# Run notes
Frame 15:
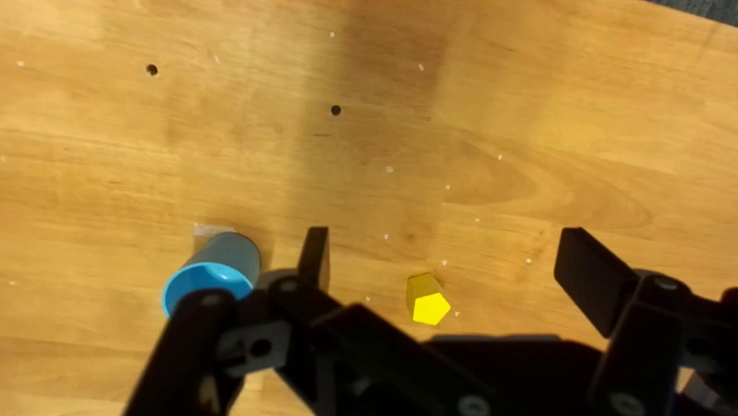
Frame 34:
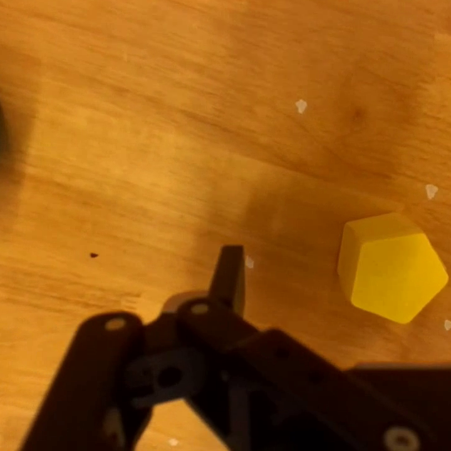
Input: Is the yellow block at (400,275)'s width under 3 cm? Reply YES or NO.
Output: NO
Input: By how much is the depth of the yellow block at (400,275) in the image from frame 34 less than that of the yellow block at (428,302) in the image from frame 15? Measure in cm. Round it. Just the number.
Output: 26
